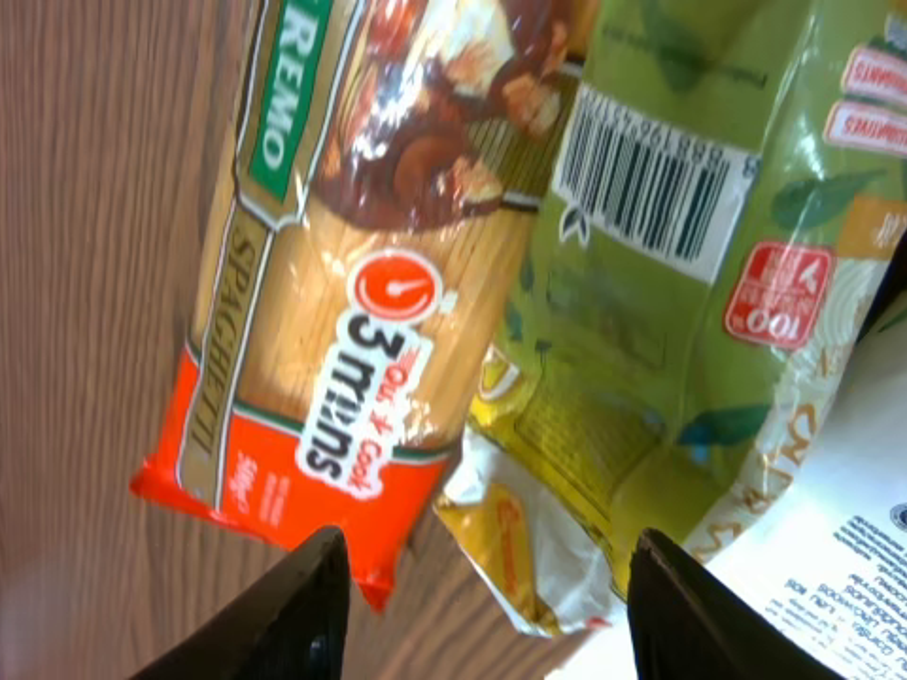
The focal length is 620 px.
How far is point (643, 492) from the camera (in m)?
0.118
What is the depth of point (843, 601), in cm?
14.0
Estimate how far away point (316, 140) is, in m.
0.128
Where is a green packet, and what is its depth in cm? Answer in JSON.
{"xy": [762, 133], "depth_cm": 8.9}
